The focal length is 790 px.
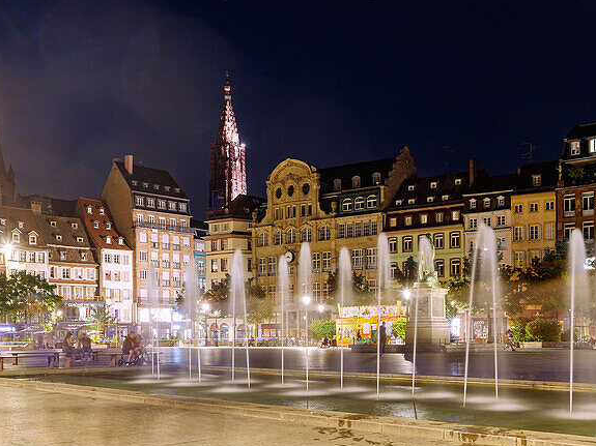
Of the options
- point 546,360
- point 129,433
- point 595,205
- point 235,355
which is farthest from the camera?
point 595,205

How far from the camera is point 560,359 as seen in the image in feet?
123

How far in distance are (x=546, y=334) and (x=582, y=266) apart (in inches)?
384

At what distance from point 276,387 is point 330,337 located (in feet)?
146

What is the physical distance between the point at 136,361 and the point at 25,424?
2031cm

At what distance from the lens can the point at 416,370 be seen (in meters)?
27.8

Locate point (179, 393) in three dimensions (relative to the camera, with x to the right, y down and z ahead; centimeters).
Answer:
(-309, 451, 2075)

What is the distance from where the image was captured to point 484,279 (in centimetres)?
7075

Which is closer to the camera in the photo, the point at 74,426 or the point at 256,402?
the point at 74,426

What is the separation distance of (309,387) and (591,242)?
60593 mm

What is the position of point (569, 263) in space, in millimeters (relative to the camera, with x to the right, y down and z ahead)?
(23354, 3475, 66147)

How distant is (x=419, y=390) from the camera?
2056 cm

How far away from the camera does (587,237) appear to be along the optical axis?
249 feet

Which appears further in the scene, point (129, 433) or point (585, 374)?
point (585, 374)

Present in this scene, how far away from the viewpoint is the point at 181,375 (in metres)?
28.8

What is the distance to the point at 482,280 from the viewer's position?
233 ft

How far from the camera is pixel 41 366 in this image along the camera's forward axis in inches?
1367

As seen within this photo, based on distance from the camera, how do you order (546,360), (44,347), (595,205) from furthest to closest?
(595,205) → (44,347) → (546,360)

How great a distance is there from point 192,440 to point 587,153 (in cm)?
7300

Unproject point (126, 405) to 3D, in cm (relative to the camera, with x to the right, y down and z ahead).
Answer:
(-391, 420, 1817)

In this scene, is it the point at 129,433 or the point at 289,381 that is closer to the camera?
the point at 129,433

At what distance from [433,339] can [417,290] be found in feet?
13.1

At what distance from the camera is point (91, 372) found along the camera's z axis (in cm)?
3052
